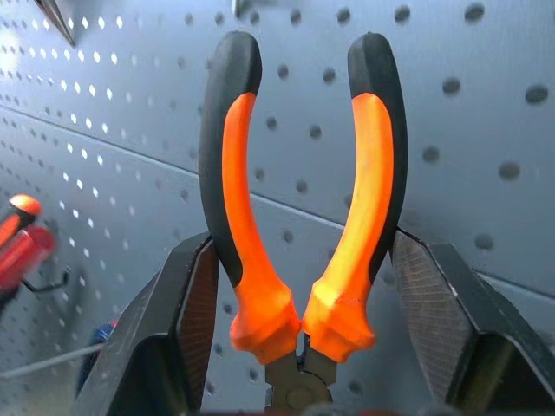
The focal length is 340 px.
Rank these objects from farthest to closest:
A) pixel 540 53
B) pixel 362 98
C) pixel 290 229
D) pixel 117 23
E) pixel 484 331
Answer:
pixel 117 23, pixel 290 229, pixel 540 53, pixel 362 98, pixel 484 331

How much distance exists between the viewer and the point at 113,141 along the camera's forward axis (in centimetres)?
23.8

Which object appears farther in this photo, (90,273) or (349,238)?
(90,273)

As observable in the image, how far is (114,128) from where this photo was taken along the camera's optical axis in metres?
0.237

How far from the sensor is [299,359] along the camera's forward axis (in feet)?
0.309

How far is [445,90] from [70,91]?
0.268 m

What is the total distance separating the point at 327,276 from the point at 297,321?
0.015 m

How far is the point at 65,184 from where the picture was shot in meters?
0.275

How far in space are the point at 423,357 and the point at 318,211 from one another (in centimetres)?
8.1

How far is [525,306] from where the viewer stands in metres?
0.111

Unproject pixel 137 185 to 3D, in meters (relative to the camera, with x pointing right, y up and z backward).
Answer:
(-0.089, 0.015, -0.223)

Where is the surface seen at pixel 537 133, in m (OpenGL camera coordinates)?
(0.083, 0.024, -0.107)

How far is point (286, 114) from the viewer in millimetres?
158

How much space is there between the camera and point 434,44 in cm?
12.1

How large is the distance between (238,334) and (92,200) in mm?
213

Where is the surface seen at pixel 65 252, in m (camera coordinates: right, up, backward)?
(-0.171, -0.036, -0.278)

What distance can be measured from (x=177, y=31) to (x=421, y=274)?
7.34 inches

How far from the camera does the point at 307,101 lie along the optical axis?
0.497 ft

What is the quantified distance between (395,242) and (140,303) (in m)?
0.066

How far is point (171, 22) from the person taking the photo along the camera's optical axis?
0.642ft

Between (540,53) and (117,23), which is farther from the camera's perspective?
(117,23)

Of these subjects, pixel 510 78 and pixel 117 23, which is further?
pixel 117 23

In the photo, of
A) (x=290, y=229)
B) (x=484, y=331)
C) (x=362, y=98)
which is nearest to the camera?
(x=484, y=331)
